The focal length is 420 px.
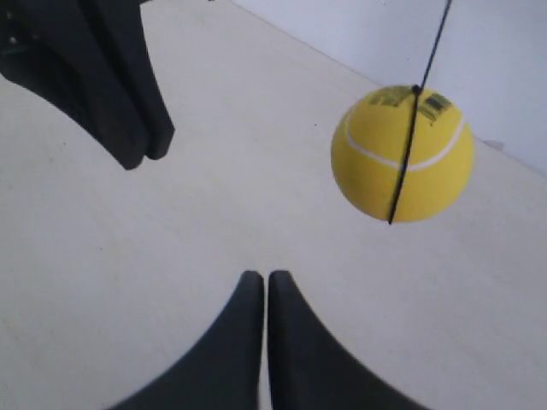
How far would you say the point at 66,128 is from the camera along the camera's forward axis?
0.397 metres

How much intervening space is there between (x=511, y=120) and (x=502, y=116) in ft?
0.034

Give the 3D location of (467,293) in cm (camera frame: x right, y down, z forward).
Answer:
(14.1, 7.7, 30.9)

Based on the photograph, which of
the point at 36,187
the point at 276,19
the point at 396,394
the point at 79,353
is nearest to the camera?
the point at 396,394

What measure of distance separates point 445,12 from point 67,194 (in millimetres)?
403

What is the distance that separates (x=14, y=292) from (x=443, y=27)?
0.457 meters

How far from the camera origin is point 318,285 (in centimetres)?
29.8

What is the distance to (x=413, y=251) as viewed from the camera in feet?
1.096

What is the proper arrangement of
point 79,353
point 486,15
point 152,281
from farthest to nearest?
point 486,15, point 152,281, point 79,353

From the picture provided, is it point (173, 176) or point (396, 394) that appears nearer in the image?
point (396, 394)

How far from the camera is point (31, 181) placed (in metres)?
0.341

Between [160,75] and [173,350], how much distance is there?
0.339 metres

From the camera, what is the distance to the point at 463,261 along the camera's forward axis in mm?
331

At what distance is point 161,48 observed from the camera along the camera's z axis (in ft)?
1.788

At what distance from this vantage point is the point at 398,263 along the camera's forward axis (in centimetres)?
32.2

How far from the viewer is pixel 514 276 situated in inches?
12.86

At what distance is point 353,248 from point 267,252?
2.70 inches

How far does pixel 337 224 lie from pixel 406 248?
0.057m

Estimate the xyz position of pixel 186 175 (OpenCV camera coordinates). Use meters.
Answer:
(-0.075, -0.010, 0.369)

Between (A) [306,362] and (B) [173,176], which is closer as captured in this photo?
(A) [306,362]

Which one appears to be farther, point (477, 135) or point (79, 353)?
point (477, 135)

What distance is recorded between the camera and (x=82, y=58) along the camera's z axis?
125mm

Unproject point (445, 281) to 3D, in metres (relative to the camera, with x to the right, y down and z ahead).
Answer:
(0.129, 0.070, 0.315)
